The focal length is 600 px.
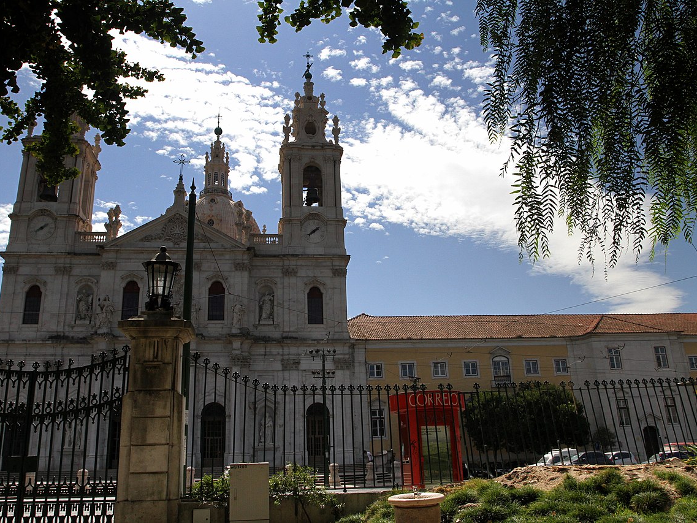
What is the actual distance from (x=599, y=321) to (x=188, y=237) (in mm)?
37034

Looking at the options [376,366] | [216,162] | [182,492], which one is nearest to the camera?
[182,492]

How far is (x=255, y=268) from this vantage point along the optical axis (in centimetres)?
3551

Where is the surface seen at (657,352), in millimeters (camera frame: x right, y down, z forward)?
(20852, 6167, 40478)

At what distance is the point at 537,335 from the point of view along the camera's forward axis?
42.1m

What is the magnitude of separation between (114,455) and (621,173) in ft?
88.6

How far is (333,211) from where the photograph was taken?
3700 centimetres

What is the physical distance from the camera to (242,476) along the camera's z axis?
31.0 ft

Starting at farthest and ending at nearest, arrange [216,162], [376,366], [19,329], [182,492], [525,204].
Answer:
[216,162], [376,366], [19,329], [182,492], [525,204]

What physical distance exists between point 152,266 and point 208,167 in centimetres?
5998

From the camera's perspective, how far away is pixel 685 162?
4.30 m

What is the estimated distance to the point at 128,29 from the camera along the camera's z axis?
714 cm

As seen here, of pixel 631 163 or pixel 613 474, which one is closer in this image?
pixel 631 163

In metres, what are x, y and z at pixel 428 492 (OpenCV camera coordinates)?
(1.18, 3.41, 8.85)

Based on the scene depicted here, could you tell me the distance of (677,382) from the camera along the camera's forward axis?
11367 mm

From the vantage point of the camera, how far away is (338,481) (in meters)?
22.5

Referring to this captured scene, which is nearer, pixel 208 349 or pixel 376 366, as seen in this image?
pixel 208 349

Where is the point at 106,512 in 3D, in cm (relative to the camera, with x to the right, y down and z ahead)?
(-373, 387, 928)

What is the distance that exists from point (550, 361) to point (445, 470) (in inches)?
753

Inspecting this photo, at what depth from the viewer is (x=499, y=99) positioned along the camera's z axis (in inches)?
177

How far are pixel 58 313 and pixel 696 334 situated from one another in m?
40.9

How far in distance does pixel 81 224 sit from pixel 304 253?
1362cm
